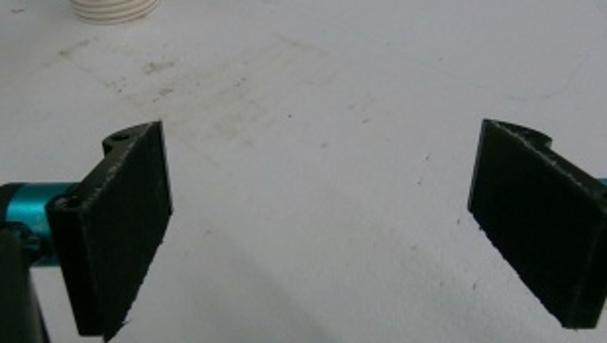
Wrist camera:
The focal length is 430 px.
Checking: how far is the spot at (409, 77) from my camera right now?
(A) 61 cm
(B) 28 cm
(C) 90 cm
(D) 41 cm
Answer: B
Which is closer to the camera if you compare the spot at (525, 165) and the spot at (441, 4)?
(A) the spot at (441, 4)
(B) the spot at (525, 165)
Answer: B
Say the depth of the spot at (556, 269).
(A) 9 cm
(B) 13 cm
(C) 5 cm
(D) 4 cm
Answer: A
How far from the camera would you say the spot at (0, 48) is?
(A) 30 cm
(B) 19 cm
Answer: A
Give me the depth of the spot at (124, 253).
(A) 41 cm
(B) 9 cm
(C) 19 cm
Answer: B
Depth to the spot at (112, 247), please.
(A) 2 cm
(B) 8 cm
(C) 5 cm
(D) 3 cm
Answer: B
Please estimate how far the spot at (409, 77) lies from the spot at (441, 4).
(A) 11 cm
(B) 16 cm
(C) 25 cm
Answer: A
